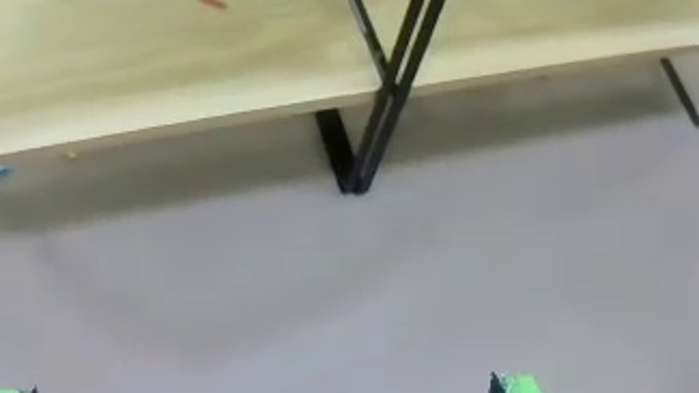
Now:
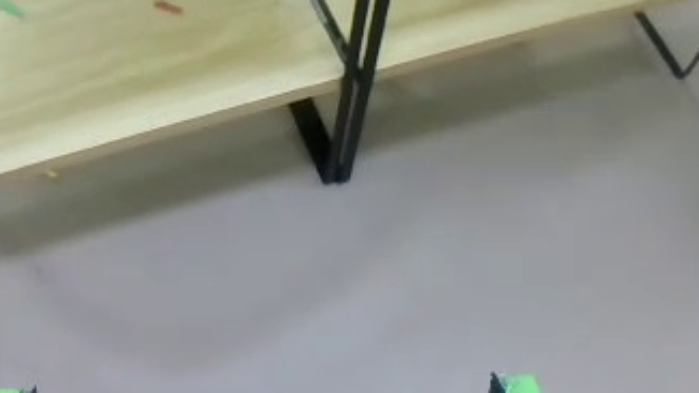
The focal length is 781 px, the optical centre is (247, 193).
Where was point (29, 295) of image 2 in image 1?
[37, 273]
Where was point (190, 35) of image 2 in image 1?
[231, 31]
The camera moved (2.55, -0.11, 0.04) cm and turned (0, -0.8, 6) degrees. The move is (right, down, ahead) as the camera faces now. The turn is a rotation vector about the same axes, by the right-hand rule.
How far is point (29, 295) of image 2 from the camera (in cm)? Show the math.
In image 1: (37, 273)
Lens distortion: too large to triangulate
Depth ≈ 63.6 cm
